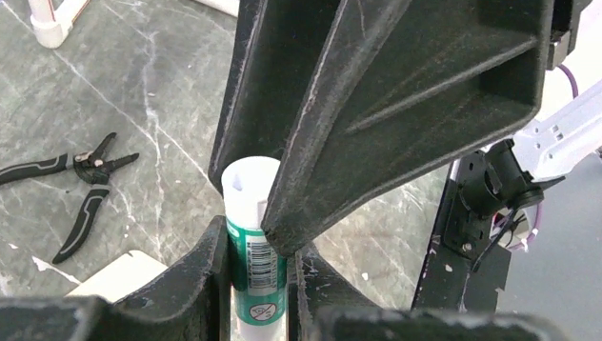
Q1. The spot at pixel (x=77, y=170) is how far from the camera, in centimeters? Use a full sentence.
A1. The z-distance from the camera to the spot at pixel (x=77, y=170) is 48.5 cm.

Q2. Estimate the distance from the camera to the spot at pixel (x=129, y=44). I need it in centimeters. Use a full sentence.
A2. Looking through the camera, the spot at pixel (x=129, y=44) is about 60.0 cm away.

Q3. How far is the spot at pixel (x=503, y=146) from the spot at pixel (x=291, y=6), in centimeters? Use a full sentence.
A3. The vector from the spot at pixel (x=503, y=146) to the spot at pixel (x=291, y=6) has a length of 51.4 cm.

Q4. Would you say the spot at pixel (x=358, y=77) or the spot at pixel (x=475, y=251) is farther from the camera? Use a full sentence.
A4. Given the spot at pixel (x=358, y=77) and the spot at pixel (x=475, y=251), the farther one from the lens is the spot at pixel (x=475, y=251).

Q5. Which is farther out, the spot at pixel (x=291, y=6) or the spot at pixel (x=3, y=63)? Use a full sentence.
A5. Measured from the camera, the farther of the spot at pixel (x=291, y=6) and the spot at pixel (x=3, y=63) is the spot at pixel (x=3, y=63).

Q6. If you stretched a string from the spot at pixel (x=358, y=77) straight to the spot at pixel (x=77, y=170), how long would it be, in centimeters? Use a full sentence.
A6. The vector from the spot at pixel (x=358, y=77) to the spot at pixel (x=77, y=170) has a length of 48.7 cm.

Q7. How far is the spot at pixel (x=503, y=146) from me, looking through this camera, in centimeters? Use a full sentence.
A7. The camera is separated from the spot at pixel (x=503, y=146) by 54.8 cm.

